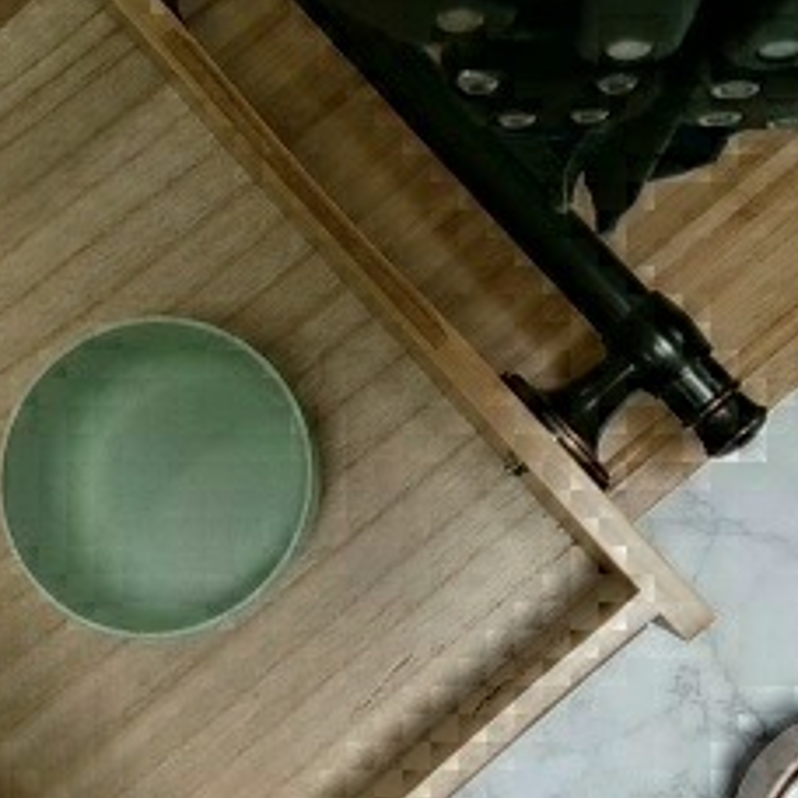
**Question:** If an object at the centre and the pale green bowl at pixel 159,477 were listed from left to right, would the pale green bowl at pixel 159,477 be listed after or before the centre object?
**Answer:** before

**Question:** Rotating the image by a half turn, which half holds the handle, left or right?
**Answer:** left

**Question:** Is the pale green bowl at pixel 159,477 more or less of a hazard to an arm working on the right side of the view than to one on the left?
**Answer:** less

